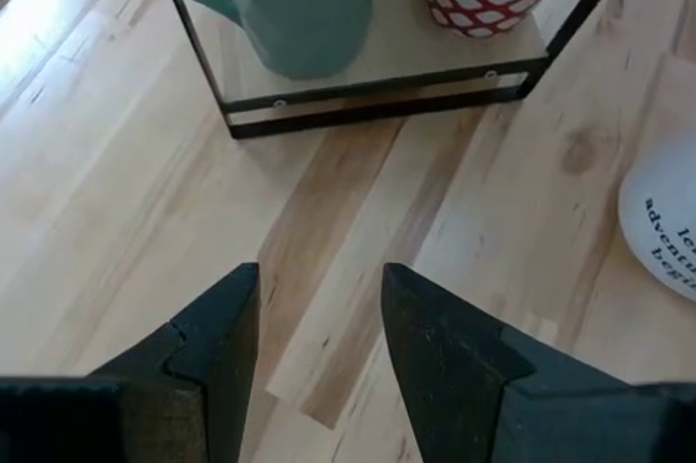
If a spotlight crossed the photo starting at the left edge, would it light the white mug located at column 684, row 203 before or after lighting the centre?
after

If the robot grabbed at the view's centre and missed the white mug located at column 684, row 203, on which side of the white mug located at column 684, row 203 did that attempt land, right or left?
left

